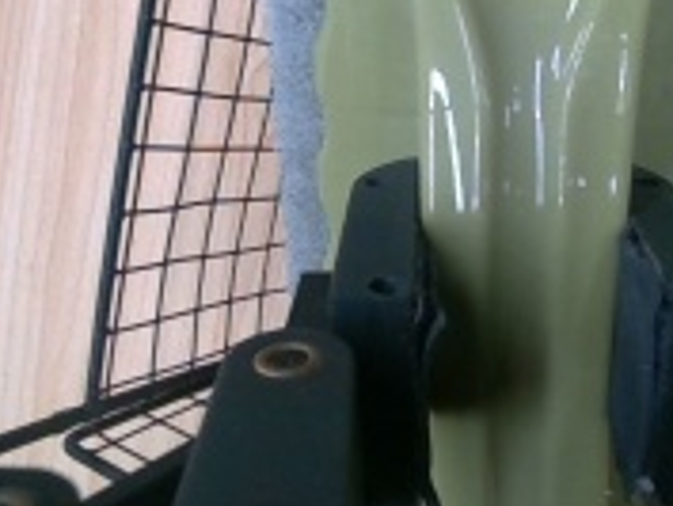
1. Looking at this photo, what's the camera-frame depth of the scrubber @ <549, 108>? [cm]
The scrubber @ <549, 108> sits about 8.2 centimeters away.
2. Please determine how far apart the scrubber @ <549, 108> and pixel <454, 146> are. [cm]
Roughly 1.1 centimeters.
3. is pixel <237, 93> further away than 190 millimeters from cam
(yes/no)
Yes.
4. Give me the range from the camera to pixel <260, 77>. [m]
I'd say 0.247 meters.
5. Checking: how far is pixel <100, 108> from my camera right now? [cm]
29.0 centimeters.
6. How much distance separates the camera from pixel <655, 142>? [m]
It's 0.097 meters away.
